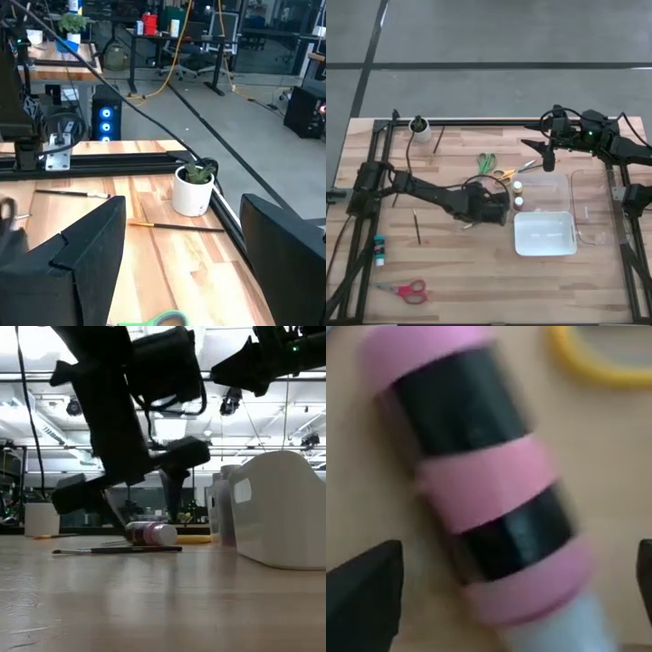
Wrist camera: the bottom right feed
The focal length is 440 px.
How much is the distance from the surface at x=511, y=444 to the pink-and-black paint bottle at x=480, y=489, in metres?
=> They're about 0.013 metres apart.
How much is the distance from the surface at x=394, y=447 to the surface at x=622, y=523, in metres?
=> They're about 0.081 metres apart.
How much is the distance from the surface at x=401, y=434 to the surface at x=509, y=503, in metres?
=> They're about 0.032 metres apart.
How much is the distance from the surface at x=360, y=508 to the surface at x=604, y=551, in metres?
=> They're about 0.081 metres apart.
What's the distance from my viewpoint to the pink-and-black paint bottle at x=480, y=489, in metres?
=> Roughly 0.102 metres from the viewpoint.
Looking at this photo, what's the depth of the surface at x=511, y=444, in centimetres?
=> Somewhere near 10.4 centimetres.
